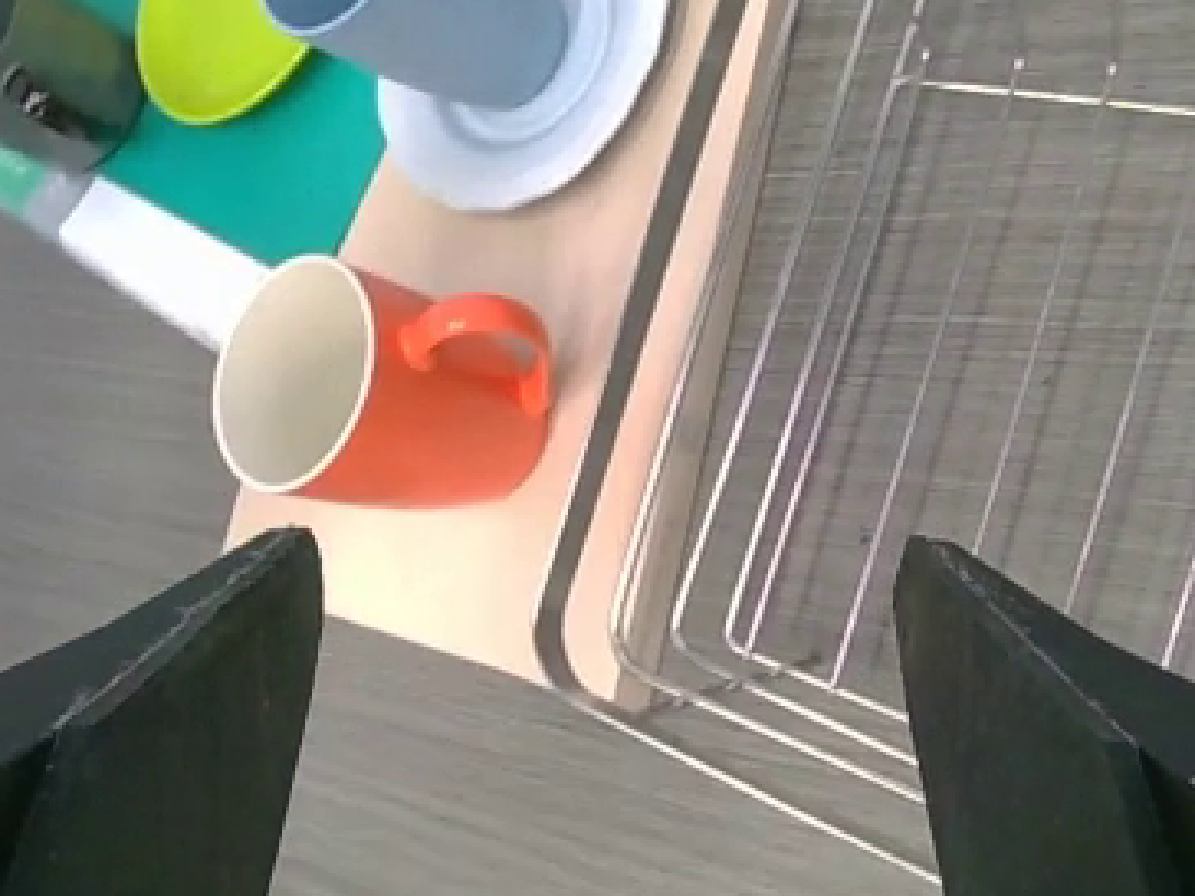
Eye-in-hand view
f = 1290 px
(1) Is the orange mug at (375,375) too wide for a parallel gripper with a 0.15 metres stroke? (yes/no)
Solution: No.
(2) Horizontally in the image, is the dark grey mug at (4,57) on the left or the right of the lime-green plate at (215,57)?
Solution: left
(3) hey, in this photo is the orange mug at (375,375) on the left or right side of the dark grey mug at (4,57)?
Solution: right
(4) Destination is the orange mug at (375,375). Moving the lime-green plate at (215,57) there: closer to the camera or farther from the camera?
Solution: closer
